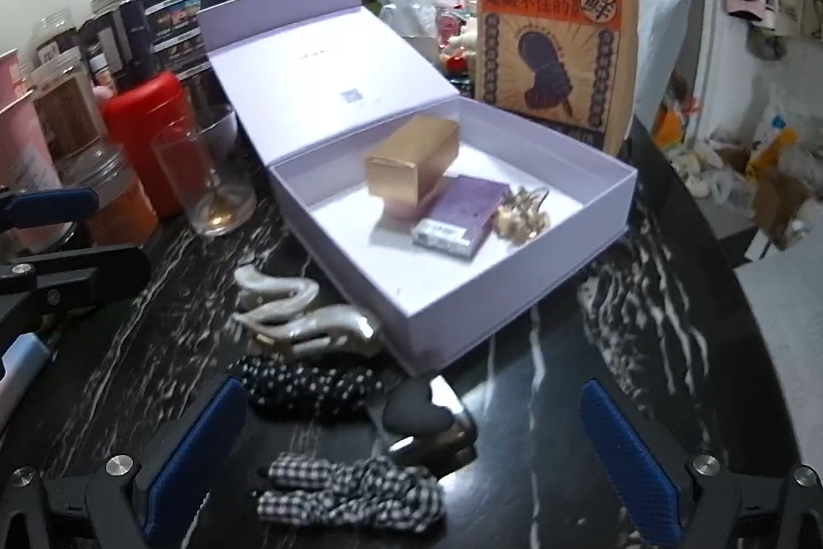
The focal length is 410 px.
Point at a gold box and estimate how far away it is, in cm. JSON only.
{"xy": [408, 164], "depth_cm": 29.7}
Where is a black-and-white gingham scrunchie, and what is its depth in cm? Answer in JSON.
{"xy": [375, 493], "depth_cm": 16.4}
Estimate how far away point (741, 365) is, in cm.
20.2
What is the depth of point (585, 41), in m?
0.305
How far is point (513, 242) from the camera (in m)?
0.311
